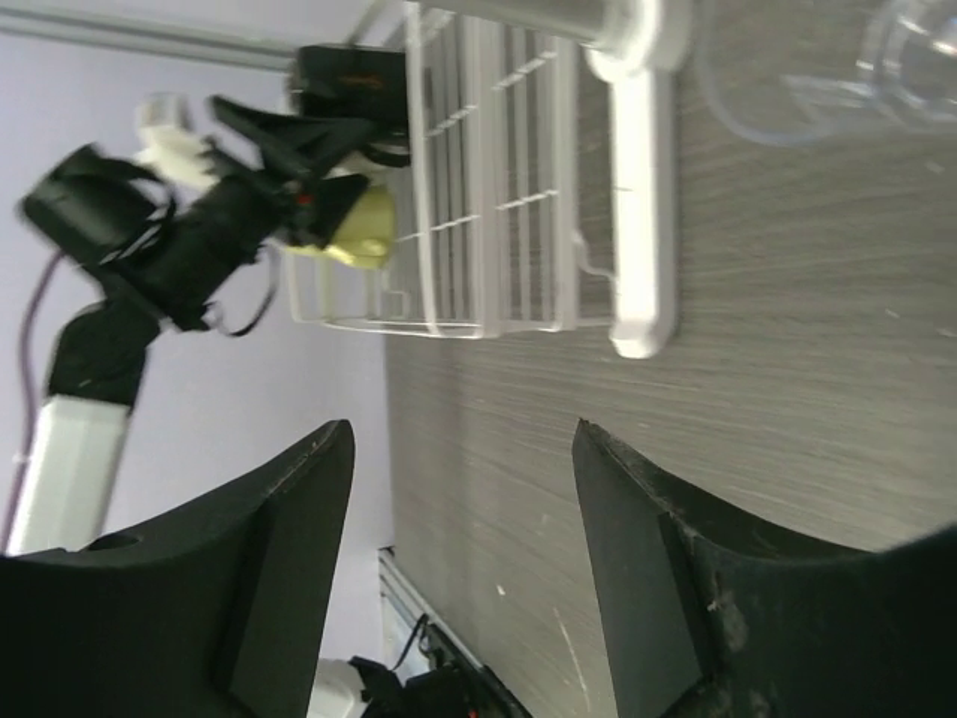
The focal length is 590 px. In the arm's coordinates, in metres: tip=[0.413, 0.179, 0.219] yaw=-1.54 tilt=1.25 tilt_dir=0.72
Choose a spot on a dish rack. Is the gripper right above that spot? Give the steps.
Dish rack: at (489, 253)
Where the gripper would land: (898, 396)
Error right in the picture ~ -0.162 m
Error up in the picture ~ 0.072 m
Picture right, in the arm's axes = (cos(yaw), sin(yaw)) = (cos(-1.54), sin(-1.54)) = (0.031, -1.000)
Picture up, in the arm's axes = (-sin(yaw), cos(yaw)) = (1.000, 0.031)
Move = error right * picture right + error up * picture up = -0.162 * (0.031, -1.000) + 0.072 * (1.000, 0.031) = (0.067, 0.164) m
Goal = tip + move = (0.413, 0.179) + (0.067, 0.164) = (0.480, 0.343) m
Distance to move = sqrt(0.067**2 + 0.164**2) = 0.177 m
Lined up (within 0.02 m)? 0.177 >= 0.02, so no
